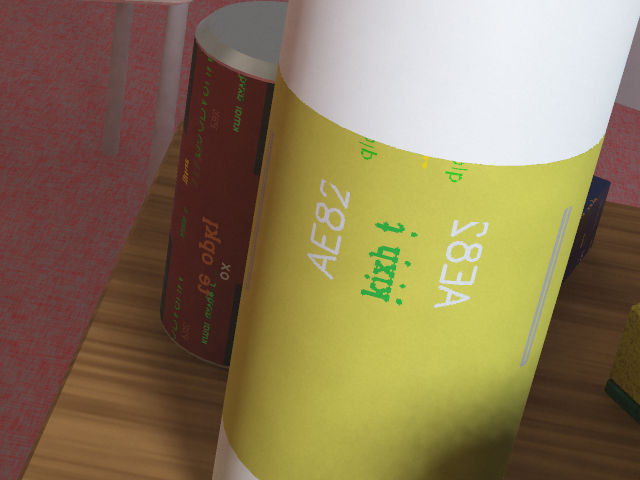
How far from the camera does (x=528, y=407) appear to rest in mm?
519

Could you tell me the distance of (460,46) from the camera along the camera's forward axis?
0.317 metres

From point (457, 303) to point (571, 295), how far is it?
0.836ft

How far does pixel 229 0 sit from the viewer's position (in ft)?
10.214

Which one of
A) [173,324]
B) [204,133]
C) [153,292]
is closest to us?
[204,133]

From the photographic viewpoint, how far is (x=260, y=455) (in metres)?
0.394

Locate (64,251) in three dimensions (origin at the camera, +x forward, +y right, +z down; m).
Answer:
(2.100, -0.385, 0.017)

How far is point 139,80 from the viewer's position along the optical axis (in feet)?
8.761

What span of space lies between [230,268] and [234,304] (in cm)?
1.4

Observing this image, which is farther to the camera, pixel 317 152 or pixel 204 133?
pixel 204 133

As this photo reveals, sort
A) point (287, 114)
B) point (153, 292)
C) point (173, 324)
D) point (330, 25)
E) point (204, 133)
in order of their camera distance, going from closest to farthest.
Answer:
point (330, 25), point (287, 114), point (204, 133), point (173, 324), point (153, 292)

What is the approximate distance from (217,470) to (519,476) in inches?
4.62

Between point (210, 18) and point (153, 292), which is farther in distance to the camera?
point (153, 292)

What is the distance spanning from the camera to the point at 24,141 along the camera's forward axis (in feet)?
7.813

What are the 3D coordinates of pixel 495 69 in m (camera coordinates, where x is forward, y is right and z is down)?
(0.320, 0.040, -0.039)

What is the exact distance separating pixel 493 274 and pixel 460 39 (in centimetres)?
6.5

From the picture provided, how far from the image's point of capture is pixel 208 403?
0.490 m

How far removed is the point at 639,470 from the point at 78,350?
20.6 cm

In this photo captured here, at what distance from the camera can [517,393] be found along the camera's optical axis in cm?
38.6

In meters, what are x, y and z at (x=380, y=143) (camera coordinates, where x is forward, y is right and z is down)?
(0.333, 0.014, -0.023)

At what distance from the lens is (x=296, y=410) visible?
378 millimetres

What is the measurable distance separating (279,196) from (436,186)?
48 millimetres
